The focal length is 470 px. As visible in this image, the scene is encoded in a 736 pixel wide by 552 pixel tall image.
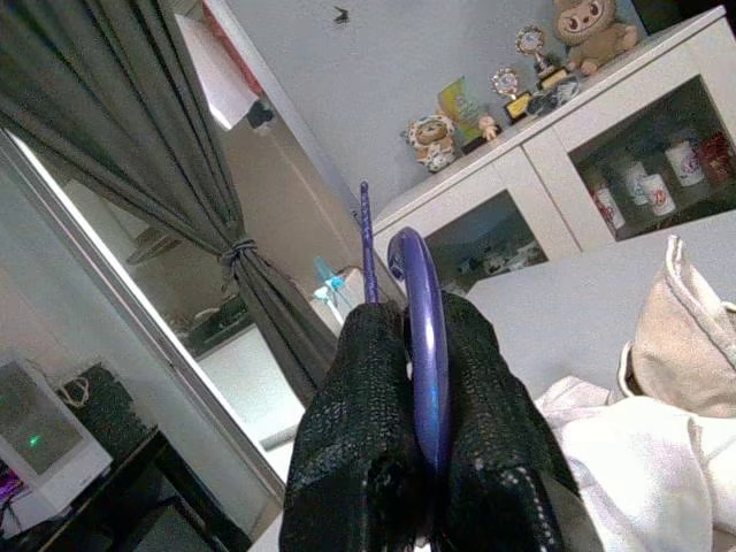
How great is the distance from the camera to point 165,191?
1.374 meters

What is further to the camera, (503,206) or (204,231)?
(204,231)

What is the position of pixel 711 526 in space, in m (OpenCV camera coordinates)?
(0.149, 0.109, 0.202)

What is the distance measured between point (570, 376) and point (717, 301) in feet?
0.601

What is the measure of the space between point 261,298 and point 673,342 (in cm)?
127.2

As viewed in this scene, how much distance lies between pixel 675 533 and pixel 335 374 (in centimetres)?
21.9

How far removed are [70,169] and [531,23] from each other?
1296 millimetres

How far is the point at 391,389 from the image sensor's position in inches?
2.58

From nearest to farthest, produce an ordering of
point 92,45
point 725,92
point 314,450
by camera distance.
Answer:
point 314,450 → point 725,92 → point 92,45

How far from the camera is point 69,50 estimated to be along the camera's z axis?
124.0cm

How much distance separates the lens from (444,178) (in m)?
1.013

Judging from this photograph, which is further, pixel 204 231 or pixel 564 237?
pixel 204 231

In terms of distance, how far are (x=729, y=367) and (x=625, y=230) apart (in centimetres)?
86.6

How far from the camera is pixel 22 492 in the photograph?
1.215 m

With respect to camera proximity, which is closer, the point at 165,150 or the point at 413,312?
the point at 413,312

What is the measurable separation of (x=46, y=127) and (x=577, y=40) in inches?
55.10

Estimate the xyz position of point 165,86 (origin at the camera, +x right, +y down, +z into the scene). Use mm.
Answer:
(-555, -513, 1281)

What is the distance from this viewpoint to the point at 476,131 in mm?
1194

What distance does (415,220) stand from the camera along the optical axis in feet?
3.321

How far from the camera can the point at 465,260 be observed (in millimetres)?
1087

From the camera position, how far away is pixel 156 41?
1247 mm

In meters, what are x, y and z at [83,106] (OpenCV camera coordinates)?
(-0.774, -0.456, 1.272)

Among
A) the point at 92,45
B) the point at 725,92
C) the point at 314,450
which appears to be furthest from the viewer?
the point at 92,45
